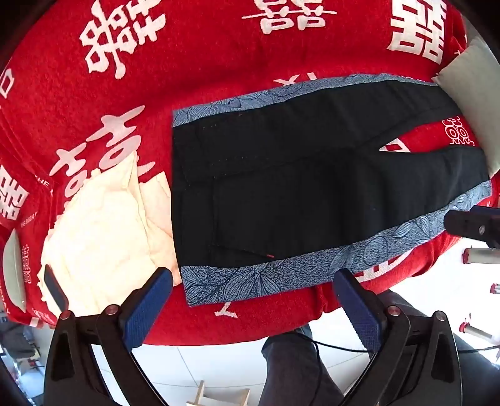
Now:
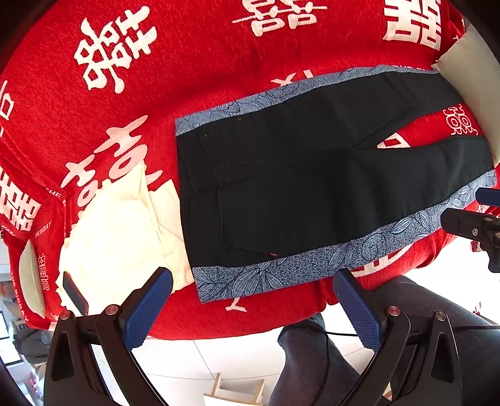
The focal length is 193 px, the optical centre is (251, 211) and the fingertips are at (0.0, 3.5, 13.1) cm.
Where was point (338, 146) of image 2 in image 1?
[341, 146]
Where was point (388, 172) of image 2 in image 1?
[392, 174]
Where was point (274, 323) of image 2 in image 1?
[266, 331]
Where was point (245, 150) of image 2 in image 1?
[244, 145]
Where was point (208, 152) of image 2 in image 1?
[205, 145]
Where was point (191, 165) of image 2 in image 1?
[186, 157]
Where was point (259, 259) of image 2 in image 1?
[254, 261]
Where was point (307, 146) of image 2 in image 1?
[309, 144]
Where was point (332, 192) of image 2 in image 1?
[335, 192]
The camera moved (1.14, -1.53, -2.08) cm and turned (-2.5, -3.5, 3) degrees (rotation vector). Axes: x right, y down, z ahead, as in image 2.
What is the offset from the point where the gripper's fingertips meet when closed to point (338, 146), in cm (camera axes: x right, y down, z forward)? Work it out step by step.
Same point in image 1: (341, 146)
Lens distortion: noticeable, but triangulation still works here
Without the rotation = (341, 146) rotated by (2.5, 3.5, -3) degrees = (353, 129)
Parallax in y = 129 - 146 = -17 px
Pixels from centre = 129 - 211 = -82 px
Depth = (focal length · move down - pixels from centre · move ahead) / parallax = (193 · (-1.53) - (-82) · (-2.08)) / (-17) = (-295.29 - 170.56) / (-17) = -465.85 / (-17) = 27.4 cm
Right of the camera ≈ 13.9 cm
Down from the camera ≈ -10.5 cm
Offset = (right, down, depth) - fingertips = (13.9, -10.5, 27.4) - (0.0, 3.5, 13.1) = (13.9, -14.0, 14.3) cm
Between the fingers? no
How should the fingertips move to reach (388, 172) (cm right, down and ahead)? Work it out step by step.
Same point in image 1: (392, 174)
Lens distortion: too large to triangulate
Depth ≈ 22.2 cm
Right of the camera ≈ 19.7 cm
Down from the camera ≈ -5.7 cm
Offset = (right, down, depth) - fingertips = (19.7, -5.7, 22.2) - (0.0, 3.5, 13.1) = (19.7, -9.2, 9.1) cm
Between the fingers? no
